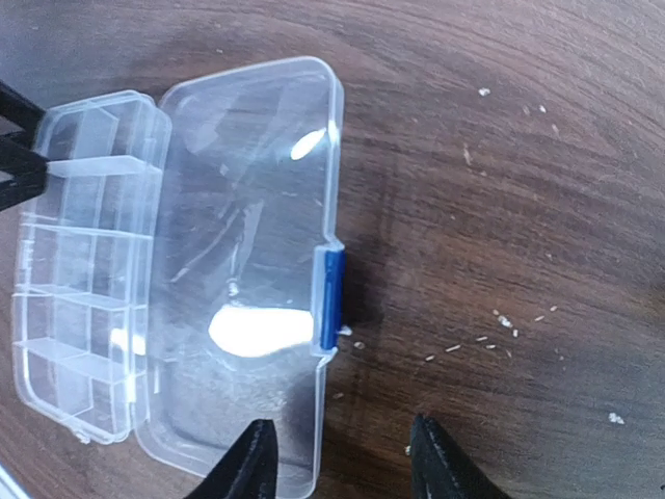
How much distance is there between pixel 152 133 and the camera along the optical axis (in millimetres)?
114

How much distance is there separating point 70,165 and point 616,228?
0.685ft

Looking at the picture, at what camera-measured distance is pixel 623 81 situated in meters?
0.096

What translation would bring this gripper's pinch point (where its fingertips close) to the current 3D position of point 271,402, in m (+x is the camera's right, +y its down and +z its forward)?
(-0.023, -0.004, 0.013)

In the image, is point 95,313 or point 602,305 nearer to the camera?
point 602,305

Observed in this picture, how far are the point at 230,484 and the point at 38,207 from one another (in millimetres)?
152

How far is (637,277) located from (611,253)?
0.015 m

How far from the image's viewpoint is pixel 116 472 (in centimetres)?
11.2

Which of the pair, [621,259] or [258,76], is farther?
[258,76]

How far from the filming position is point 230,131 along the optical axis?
115mm

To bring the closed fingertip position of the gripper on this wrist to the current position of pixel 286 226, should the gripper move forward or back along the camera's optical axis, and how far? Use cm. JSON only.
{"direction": "forward", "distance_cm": 1.7}

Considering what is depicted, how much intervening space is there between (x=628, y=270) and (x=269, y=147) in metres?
0.130

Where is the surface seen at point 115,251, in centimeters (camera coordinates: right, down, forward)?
(-8.4, 0.1, 11.5)

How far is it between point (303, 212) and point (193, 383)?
7.0 centimetres

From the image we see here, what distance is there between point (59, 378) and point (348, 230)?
0.136 metres

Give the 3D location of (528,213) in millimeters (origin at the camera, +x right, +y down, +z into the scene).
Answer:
(60, -10, 99)

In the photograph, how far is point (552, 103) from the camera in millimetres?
100

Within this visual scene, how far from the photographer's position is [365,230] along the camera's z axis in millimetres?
106

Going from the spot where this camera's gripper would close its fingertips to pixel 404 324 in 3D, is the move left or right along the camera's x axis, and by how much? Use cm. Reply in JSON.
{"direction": "right", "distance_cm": 1.8}

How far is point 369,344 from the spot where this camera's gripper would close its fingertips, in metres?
0.029

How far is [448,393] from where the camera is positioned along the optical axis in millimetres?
98

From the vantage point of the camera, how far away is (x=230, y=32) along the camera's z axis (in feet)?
0.393

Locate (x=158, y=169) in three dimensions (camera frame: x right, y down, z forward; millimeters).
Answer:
(-66, -28, 116)

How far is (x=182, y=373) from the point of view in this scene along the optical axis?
11.0 cm
